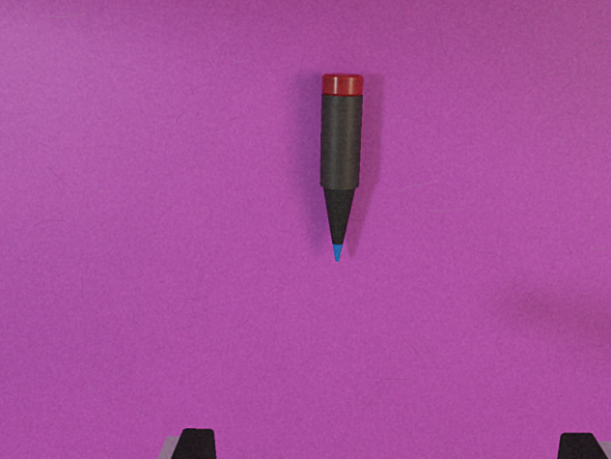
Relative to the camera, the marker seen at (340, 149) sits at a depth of 24.6 cm.
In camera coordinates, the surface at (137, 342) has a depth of 30.4 cm.
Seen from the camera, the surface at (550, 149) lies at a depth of 25.8 cm.
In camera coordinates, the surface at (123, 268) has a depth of 29.0 cm.
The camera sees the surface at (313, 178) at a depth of 26.9 cm.
